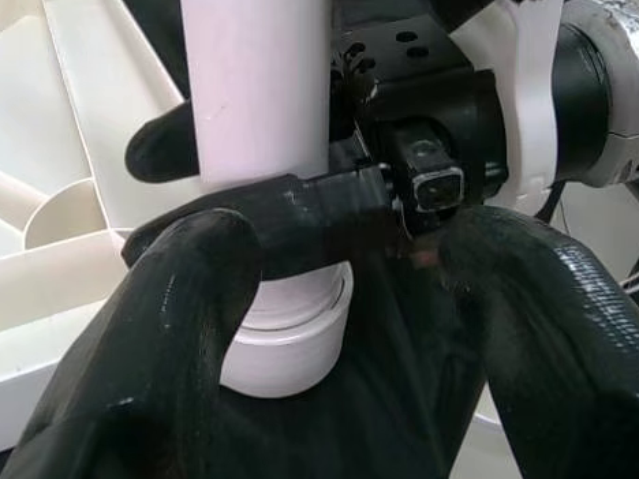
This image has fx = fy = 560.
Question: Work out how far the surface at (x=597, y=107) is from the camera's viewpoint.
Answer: Close to 14.9 cm.

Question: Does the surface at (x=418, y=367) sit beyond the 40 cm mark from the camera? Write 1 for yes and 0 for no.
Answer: 0

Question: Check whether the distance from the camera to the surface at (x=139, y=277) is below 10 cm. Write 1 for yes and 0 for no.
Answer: 1

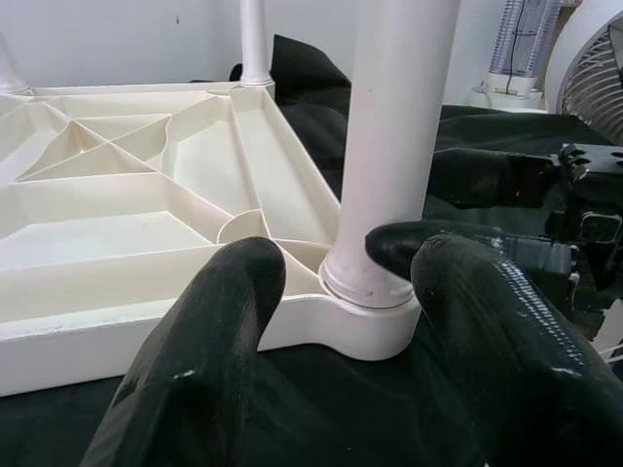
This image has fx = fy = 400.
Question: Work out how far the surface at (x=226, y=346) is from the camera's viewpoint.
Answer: Close to 6.3 cm.

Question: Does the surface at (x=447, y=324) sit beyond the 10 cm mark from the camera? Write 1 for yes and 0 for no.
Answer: 0

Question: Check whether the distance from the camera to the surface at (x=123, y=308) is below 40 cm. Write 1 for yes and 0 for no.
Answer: 1

